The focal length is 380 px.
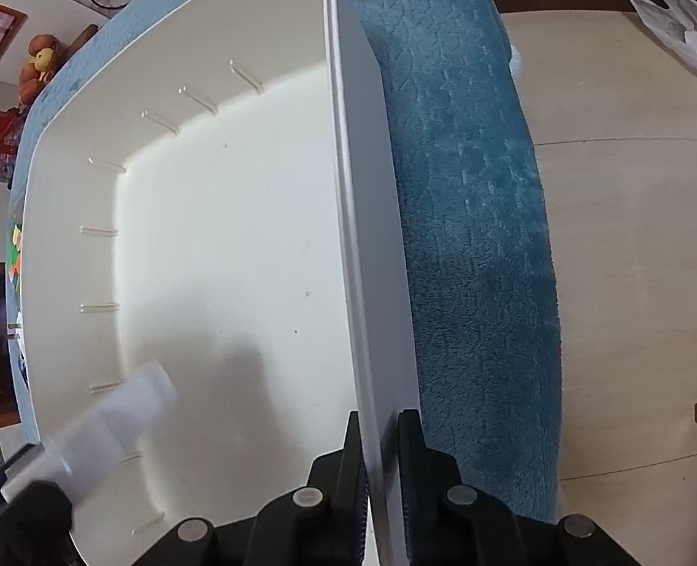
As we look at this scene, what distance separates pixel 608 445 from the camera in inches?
25.81

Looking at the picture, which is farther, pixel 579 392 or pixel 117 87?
pixel 579 392

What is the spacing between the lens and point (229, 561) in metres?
0.059

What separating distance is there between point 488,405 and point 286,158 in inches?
6.57

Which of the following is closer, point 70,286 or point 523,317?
point 523,317

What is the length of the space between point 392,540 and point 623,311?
0.828 m

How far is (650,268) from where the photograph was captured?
648 millimetres

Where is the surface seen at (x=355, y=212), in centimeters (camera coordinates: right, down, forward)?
(0.2, -1.8, 9.5)

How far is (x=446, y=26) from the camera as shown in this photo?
17.2 cm

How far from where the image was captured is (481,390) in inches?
6.24

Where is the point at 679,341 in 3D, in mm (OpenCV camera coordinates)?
(746, 111, 607)

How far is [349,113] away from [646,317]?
0.861 meters

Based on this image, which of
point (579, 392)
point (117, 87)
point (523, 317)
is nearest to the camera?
point (523, 317)

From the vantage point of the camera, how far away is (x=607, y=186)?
69.5 centimetres

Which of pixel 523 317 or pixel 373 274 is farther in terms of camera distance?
pixel 523 317

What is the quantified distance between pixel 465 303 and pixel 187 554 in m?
0.145

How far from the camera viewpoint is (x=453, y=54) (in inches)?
6.71

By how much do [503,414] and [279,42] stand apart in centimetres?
21.9

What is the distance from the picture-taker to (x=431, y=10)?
0.575 feet

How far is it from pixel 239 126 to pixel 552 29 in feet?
3.260

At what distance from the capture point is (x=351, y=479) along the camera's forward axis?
0.260 feet

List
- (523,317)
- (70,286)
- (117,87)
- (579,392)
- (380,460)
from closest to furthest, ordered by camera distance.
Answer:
1. (380,460)
2. (523,317)
3. (117,87)
4. (70,286)
5. (579,392)

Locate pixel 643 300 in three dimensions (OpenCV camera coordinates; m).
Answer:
(0.649, 0.019, 0.651)
